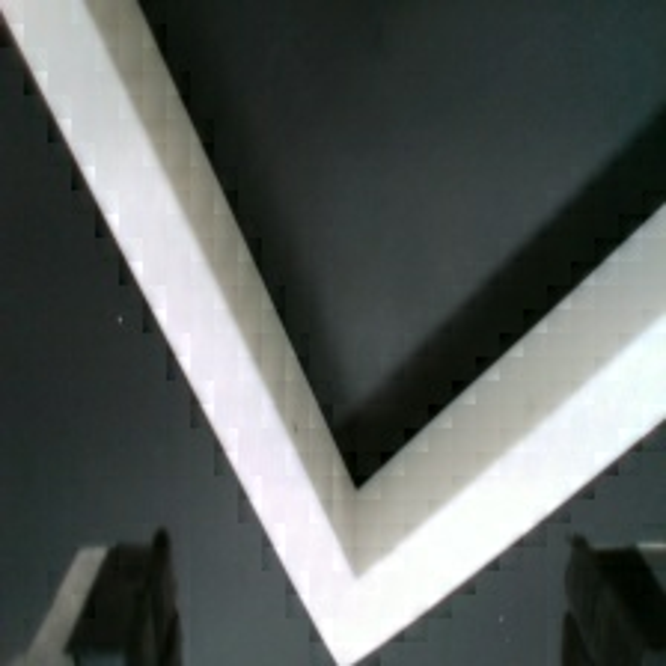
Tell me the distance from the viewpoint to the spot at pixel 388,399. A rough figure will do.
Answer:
184 mm
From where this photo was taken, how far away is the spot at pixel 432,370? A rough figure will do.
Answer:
180 mm
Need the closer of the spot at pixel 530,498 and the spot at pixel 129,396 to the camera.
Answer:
the spot at pixel 530,498
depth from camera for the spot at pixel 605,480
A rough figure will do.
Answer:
189 mm
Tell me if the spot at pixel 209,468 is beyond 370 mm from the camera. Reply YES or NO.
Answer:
NO
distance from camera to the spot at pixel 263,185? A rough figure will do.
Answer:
166 mm
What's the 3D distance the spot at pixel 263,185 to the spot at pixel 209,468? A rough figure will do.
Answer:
73 mm
